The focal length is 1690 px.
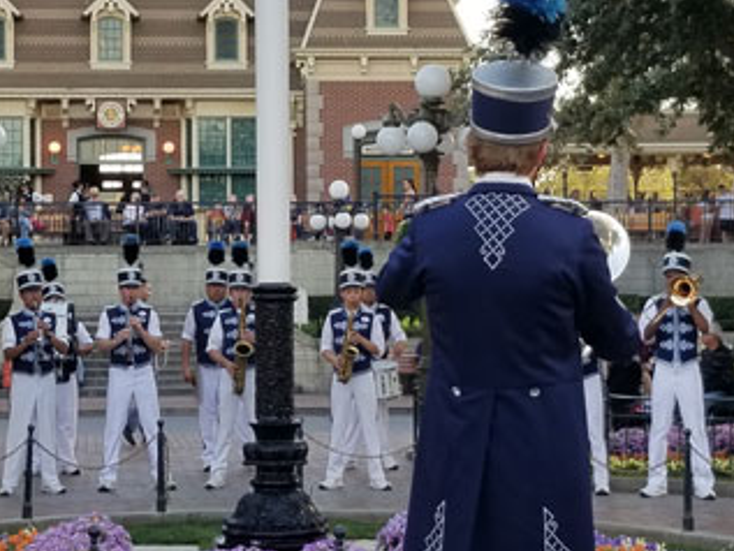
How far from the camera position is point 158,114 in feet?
151

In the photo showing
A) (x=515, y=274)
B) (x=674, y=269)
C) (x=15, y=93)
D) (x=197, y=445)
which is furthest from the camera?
(x=15, y=93)

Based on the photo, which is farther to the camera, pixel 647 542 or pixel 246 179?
pixel 246 179

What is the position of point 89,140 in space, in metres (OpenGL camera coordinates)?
(-7.63, 3.73, -46.01)

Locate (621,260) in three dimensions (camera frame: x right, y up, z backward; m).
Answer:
(1.54, 0.09, -10.35)

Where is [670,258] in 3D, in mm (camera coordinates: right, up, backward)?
(2842, 161, -16117)

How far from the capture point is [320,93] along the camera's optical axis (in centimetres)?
4666

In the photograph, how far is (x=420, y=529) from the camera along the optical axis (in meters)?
5.28

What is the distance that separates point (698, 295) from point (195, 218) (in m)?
23.1

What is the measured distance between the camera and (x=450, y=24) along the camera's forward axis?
1866 inches

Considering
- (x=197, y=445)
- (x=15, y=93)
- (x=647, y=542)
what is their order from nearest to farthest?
(x=647, y=542)
(x=197, y=445)
(x=15, y=93)

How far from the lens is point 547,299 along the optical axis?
5.24 meters

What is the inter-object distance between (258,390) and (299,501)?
75 centimetres

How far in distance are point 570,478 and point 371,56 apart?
137 ft

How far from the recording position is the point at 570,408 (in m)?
5.28

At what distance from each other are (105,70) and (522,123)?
41472mm

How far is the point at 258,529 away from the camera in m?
10.5

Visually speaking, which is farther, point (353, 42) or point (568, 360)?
point (353, 42)

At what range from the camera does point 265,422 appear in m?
10.5

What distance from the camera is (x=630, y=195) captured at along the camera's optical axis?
46254mm

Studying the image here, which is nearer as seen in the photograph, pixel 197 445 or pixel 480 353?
pixel 480 353

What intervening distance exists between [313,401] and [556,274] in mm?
22590

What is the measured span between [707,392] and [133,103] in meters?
28.5
